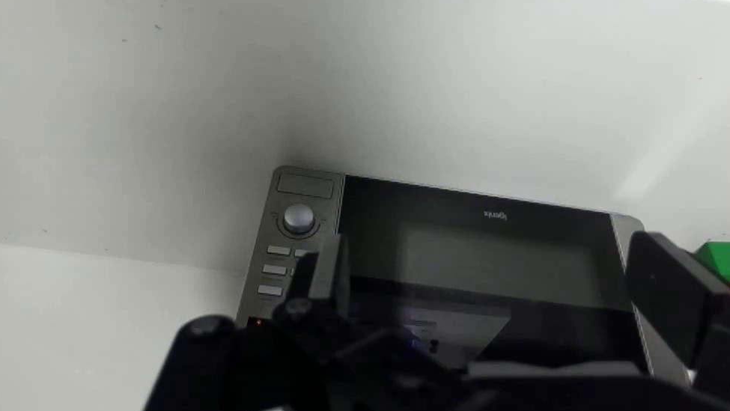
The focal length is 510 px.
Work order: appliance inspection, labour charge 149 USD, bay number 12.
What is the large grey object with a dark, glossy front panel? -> It is a microwave oven.
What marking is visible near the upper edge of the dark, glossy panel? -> Small, pale, upside-down lettering
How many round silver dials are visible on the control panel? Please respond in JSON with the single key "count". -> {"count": 1}
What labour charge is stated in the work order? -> 149 USD
Please give distance of the round knob @ (299, 218) from the dark door @ (481, 249). (in centimeters) -> 19.6 centimeters.
